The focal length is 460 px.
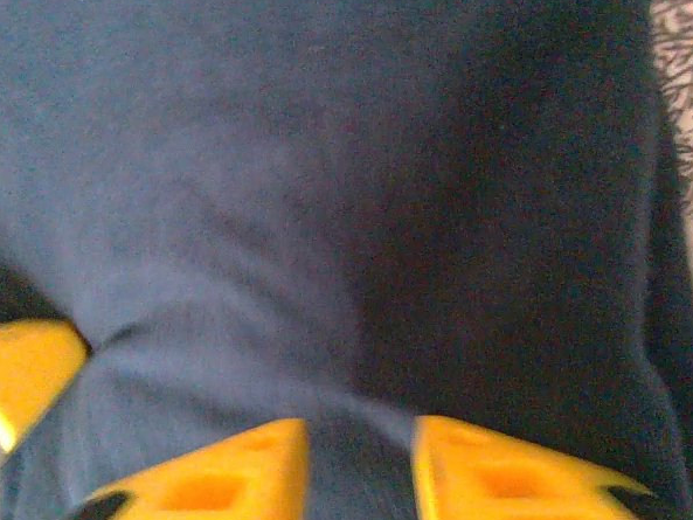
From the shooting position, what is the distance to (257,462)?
7.2 centimetres

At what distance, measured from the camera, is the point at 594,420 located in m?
0.08

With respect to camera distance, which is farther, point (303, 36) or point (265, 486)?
point (303, 36)

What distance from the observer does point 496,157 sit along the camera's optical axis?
8.5 centimetres

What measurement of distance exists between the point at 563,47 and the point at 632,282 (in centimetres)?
4.1

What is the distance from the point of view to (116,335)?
0.551ft

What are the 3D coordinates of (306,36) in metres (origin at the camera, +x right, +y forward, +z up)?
(-0.009, 0.103, 0.050)

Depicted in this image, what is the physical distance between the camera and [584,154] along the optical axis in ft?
0.25

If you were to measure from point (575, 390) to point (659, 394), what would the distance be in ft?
0.04

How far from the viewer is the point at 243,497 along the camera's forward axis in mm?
63

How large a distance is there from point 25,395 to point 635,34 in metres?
0.19

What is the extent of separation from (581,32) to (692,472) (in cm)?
7.4

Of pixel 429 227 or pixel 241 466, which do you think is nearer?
pixel 241 466

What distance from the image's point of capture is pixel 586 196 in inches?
2.98

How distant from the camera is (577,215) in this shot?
7.5 centimetres

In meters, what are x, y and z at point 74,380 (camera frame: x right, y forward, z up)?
(-0.101, 0.170, -0.045)

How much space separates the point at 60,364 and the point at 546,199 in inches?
6.65

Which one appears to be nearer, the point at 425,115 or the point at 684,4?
the point at 684,4

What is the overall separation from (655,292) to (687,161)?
0.069 ft

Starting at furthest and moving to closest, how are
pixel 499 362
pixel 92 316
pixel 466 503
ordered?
pixel 92 316
pixel 499 362
pixel 466 503

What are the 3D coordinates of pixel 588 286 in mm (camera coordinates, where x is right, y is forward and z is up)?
(41, 75, -4)

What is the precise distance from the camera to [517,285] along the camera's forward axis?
0.270 feet

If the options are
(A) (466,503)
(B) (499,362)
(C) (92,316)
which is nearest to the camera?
(A) (466,503)
